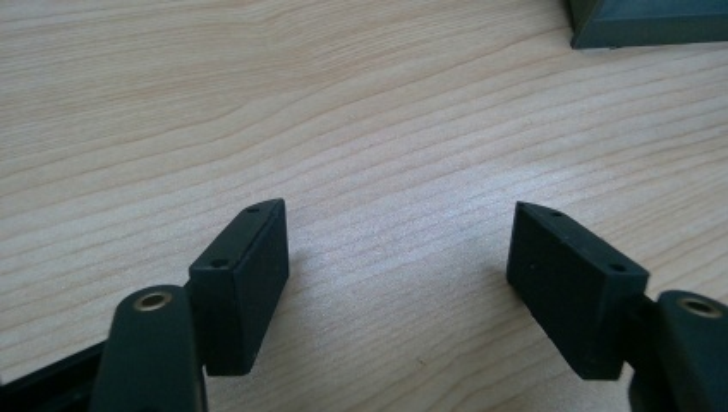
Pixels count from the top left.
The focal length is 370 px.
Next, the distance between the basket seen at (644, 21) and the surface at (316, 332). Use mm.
172 mm

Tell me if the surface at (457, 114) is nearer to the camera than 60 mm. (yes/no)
no

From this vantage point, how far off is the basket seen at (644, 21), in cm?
14.8 cm

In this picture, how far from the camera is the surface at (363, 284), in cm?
10.8 cm

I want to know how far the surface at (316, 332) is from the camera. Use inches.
4.0 in

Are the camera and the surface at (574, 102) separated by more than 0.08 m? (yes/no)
yes

